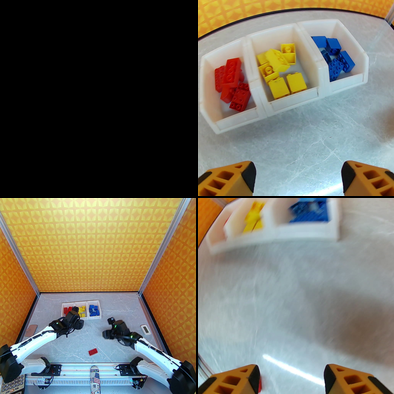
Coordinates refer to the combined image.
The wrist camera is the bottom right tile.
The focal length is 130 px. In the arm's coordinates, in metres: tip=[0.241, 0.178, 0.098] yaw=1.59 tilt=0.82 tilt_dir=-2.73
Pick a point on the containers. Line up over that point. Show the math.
Containers: at (298, 230)
Spot straight below the gripper: (315, 352)
Error right in the picture ≈ -0.004 m
Error up in the picture ≈ 0.186 m
Picture right, in the arm's axes = (cos(yaw), sin(yaw)) = (cos(1.59), sin(1.59)) = (-0.019, 1.000)
Picture up, in the arm's axes = (-sin(yaw), cos(yaw)) = (-1.000, -0.019)
Move = error right × picture right + error up × picture up = -0.004 × (-0.019, 1.000) + 0.186 × (-1.000, -0.019) = (-0.186, -0.008) m
Target = tip + move = (0.241, 0.178) + (-0.186, -0.008) = (0.055, 0.170) m
Distance to move = √((-0.186)² + (-0.008)²) = 0.186 m
Lined up to begin with (within 0.02 m)? 0.186 ≥ 0.02, so no
